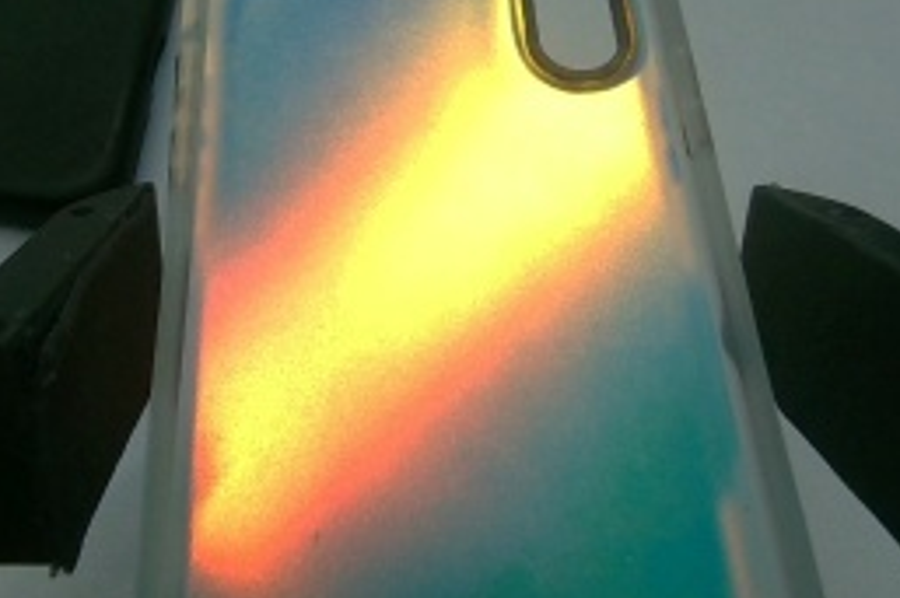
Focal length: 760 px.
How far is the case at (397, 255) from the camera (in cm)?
9.1
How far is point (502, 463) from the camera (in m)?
0.080
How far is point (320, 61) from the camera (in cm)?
10.3
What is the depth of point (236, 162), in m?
0.097
